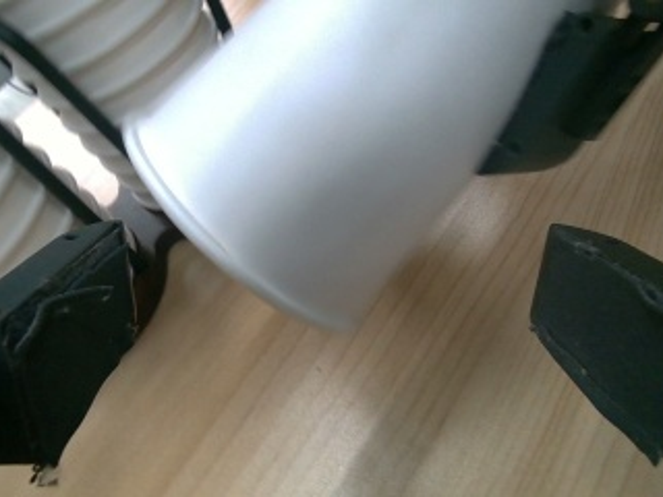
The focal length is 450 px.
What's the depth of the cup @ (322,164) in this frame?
Seen from the camera, the cup @ (322,164) lies at a depth of 3.6 inches.
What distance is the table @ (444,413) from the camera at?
The table @ (444,413) appears at a camera distance of 6.1 inches.
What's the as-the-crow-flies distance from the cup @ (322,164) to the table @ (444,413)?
In the real scene, the cup @ (322,164) and the table @ (444,413) are separated by 4.2 inches, point to point.
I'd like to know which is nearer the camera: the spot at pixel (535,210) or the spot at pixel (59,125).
Of the spot at pixel (535,210) and the spot at pixel (59,125), the shallower in depth is the spot at pixel (535,210).
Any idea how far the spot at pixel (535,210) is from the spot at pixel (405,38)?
The Euclidean distance from the spot at pixel (535,210) to the spot at pixel (405,38) measures 4.8 inches.
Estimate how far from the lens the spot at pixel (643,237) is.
The spot at pixel (643,237) sits 6.7 inches from the camera.
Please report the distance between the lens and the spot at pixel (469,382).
The spot at pixel (469,382) appears at a camera distance of 6.3 inches.
